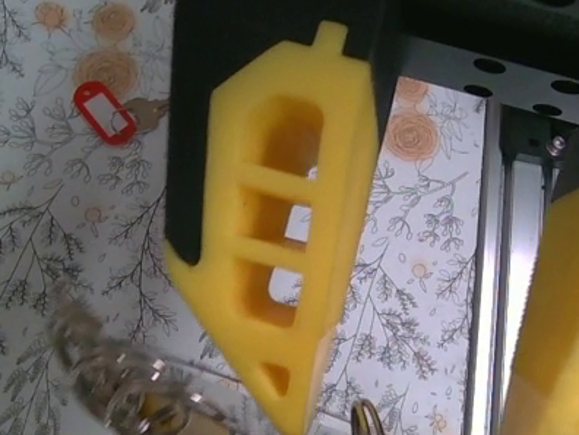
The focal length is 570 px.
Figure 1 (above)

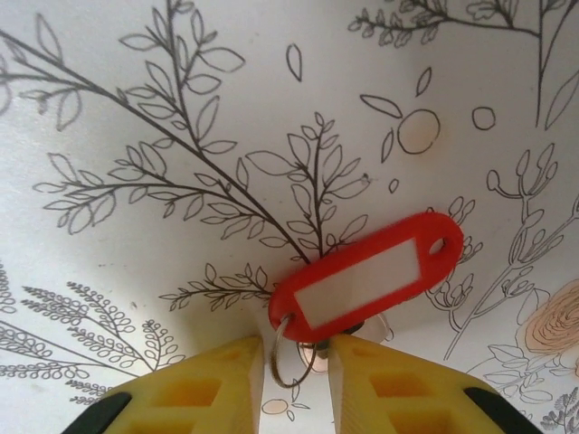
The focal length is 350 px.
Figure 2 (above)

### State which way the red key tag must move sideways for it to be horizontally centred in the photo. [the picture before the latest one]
right

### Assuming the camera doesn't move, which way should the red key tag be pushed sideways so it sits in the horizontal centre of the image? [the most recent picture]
left

